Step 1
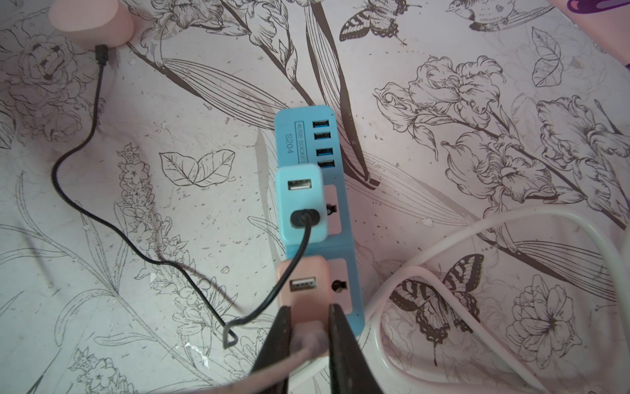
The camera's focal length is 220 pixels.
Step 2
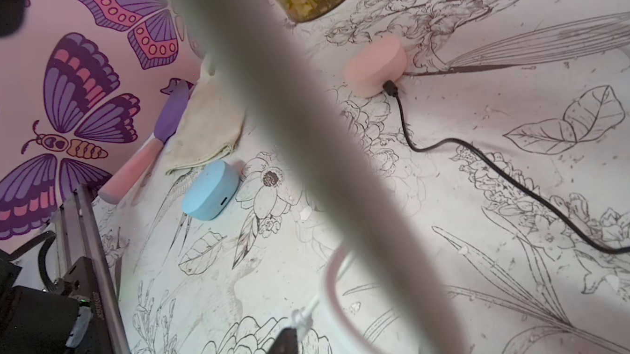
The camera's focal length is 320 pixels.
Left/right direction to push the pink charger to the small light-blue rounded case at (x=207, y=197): left.
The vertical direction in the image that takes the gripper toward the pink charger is up.
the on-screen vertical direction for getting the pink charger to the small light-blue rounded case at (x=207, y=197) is down
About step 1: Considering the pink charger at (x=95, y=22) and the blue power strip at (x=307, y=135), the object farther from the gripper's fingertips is the pink charger.
